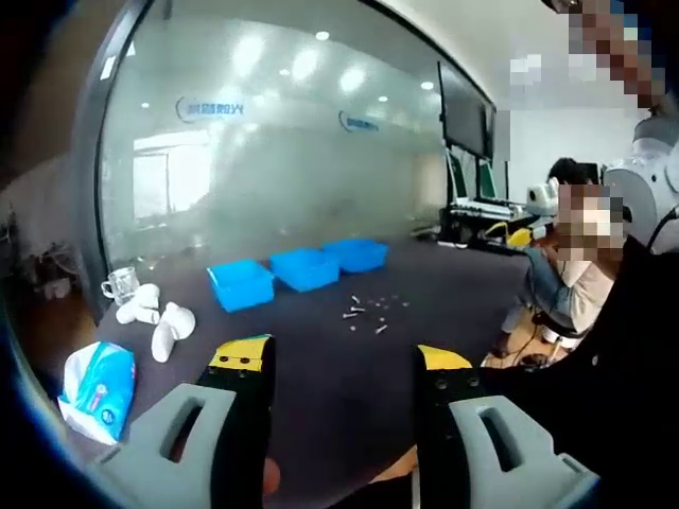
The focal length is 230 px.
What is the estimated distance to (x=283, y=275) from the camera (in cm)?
51.9

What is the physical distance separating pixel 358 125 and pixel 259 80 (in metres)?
0.483

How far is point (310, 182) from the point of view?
0.825 m

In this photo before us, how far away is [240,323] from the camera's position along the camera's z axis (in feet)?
1.129

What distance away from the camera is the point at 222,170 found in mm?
610

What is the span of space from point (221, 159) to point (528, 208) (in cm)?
85.3

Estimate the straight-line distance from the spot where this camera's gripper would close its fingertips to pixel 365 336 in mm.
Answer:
214

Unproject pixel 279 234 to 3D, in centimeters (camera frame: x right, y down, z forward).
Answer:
(-23.9, -4.1, 78.5)

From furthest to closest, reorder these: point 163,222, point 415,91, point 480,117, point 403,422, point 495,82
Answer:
point 495,82, point 415,91, point 480,117, point 163,222, point 403,422

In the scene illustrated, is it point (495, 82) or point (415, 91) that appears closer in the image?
point (415, 91)

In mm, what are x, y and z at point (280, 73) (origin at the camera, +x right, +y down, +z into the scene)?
(-247, -649, 637)

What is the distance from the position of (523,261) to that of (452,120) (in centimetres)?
61.2

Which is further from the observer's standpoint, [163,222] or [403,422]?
[163,222]

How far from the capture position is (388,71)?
3.153 ft

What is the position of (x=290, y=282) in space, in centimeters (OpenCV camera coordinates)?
(-12.9, 8.4, 50.2)

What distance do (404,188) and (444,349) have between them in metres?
1.045

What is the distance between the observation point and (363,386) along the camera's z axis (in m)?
0.221

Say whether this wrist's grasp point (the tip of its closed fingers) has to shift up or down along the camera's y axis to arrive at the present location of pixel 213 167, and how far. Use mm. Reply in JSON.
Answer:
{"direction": "up", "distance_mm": 299}

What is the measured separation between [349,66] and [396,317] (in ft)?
3.494

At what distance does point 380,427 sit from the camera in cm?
16.1

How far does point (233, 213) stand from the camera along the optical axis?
0.664 metres

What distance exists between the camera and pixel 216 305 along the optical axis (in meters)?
0.402

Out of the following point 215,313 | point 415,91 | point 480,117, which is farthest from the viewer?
point 415,91

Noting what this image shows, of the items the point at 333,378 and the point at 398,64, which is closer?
the point at 333,378

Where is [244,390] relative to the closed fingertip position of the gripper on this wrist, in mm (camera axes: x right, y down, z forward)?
(-33, 0, -64)

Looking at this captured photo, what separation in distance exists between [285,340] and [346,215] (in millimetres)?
718

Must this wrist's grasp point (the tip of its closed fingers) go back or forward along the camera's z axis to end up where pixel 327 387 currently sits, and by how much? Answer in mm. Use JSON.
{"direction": "forward", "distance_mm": 96}
